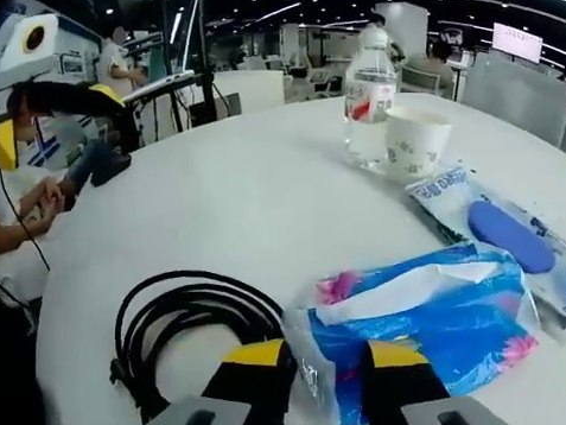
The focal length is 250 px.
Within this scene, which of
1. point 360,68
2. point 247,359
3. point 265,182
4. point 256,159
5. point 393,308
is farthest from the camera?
point 256,159

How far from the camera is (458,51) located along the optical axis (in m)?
2.18

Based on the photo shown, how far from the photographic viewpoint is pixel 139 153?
51.2cm

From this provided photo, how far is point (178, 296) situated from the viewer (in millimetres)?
169

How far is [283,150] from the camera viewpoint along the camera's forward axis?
39.0 cm

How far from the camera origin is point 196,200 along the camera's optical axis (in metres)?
0.30

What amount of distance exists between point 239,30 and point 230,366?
585.7 cm

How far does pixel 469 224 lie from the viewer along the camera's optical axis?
0.627ft

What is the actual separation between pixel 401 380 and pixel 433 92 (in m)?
2.84

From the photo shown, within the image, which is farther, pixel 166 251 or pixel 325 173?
pixel 325 173

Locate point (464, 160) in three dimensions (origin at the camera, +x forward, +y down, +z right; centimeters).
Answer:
(32.7, -9.2, 29.1)

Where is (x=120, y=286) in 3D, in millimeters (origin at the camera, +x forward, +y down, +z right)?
(197, 66, -159)

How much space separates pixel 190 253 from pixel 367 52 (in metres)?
0.29

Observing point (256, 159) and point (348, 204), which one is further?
point (256, 159)

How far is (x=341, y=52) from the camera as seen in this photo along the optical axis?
4402mm

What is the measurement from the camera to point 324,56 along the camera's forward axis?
4.57 metres

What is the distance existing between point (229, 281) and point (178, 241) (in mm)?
105

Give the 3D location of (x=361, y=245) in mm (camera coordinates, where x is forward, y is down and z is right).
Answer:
(206, 28, 67)

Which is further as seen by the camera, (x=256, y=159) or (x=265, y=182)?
(x=256, y=159)

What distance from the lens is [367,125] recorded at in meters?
0.28

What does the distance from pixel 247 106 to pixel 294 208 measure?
1935mm

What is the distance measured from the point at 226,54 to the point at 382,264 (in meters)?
5.70

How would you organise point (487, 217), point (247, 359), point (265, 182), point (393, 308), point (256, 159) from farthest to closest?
1. point (256, 159)
2. point (265, 182)
3. point (487, 217)
4. point (393, 308)
5. point (247, 359)
